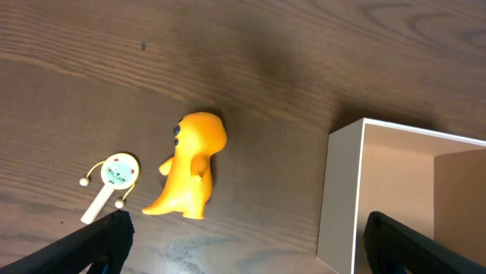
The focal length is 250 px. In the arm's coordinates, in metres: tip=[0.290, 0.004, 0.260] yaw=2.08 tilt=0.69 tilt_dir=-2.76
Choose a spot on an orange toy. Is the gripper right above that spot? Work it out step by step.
Orange toy: at (200, 141)
Going straight down, the gripper lands at: (223, 201)
Error right in the picture ≈ -0.034 m
Error up in the picture ≈ 0.075 m
Picture right, in the arm's axes = (cos(yaw), sin(yaw)) = (cos(2.08), sin(2.08)) = (-0.487, 0.873)
Picture up, in the arm's axes = (-sin(yaw), cos(yaw)) = (-0.873, -0.487)
Move = error right · picture right + error up · picture up = -0.034 · (-0.487, 0.873) + 0.075 · (-0.873, -0.487) = (-0.049, -0.066) m
Goal = tip + move = (0.290, 0.004) + (-0.049, -0.066) = (0.241, -0.062) m
Distance to move = √((-0.049)² + (-0.066)²) = 0.082 m
Lined up (within 0.02 m)? 0.082 ≥ 0.02, so no
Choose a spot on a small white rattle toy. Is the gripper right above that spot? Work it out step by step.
Small white rattle toy: at (120, 167)
Going straight down, the gripper lands at: (223, 201)
Error right in the picture ≈ -0.146 m
Error up in the picture ≈ 0.044 m
Picture right, in the arm's axes = (cos(yaw), sin(yaw)) = (cos(2.08), sin(2.08)) = (-0.487, 0.873)
Picture up, in the arm's axes = (-sin(yaw), cos(yaw)) = (-0.873, -0.487)
Move = error right · picture right + error up · picture up = -0.146 · (-0.487, 0.873) + 0.044 · (-0.873, -0.487) = (0.033, -0.149) m
Goal = tip + move = (0.290, 0.004) + (0.033, -0.149) = (0.323, -0.145) m
Distance to move = √(0.033² + (-0.149)²) = 0.153 m
Lined up (within 0.02 m)? 0.153 ≥ 0.02, so no
